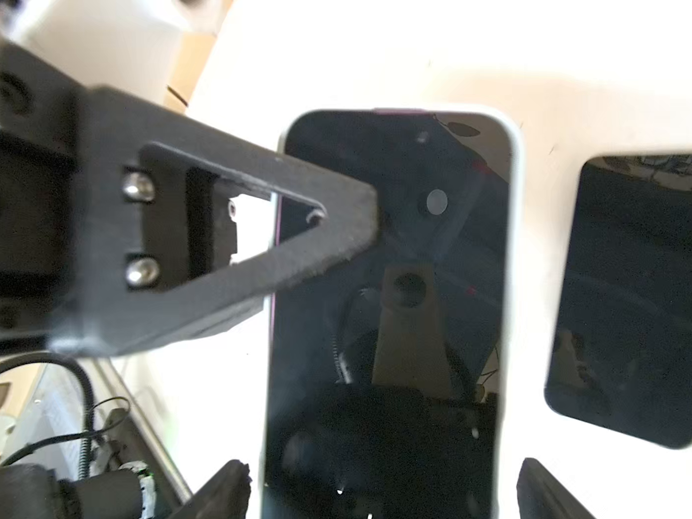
**Question:** Are my fingertips within 0.1 m of the cased phone seen at column 388, row 308? True or false?
**Answer:** True

